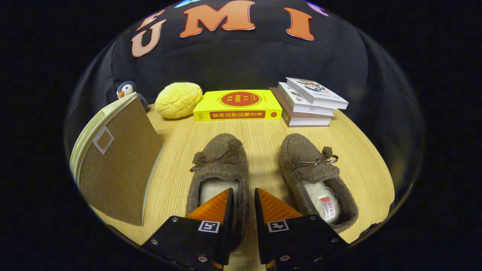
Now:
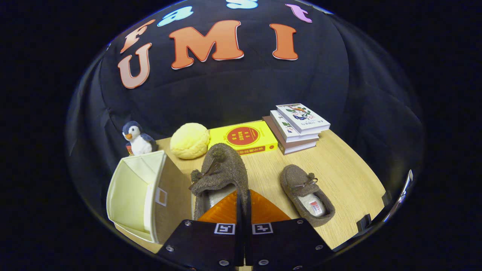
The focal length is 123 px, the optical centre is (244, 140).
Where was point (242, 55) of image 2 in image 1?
[253, 27]
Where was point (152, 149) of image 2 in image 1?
hidden
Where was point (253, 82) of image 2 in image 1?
[264, 52]
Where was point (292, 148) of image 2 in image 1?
[299, 120]
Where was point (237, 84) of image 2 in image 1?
[245, 52]
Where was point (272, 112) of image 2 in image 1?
[280, 83]
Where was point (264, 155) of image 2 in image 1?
[262, 122]
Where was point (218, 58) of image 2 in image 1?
[227, 28]
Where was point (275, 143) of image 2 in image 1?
[278, 110]
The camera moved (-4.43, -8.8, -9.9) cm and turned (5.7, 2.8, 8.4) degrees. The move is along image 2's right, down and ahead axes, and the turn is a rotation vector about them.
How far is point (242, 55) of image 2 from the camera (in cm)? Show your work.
Match in image 1: (253, 27)
Lens distortion: too large to triangulate
Depth by eye ≈ 46.0 cm
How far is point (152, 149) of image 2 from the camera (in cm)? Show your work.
Match in image 1: hidden, so can't triangulate
Depth by eye ≈ 46.6 cm
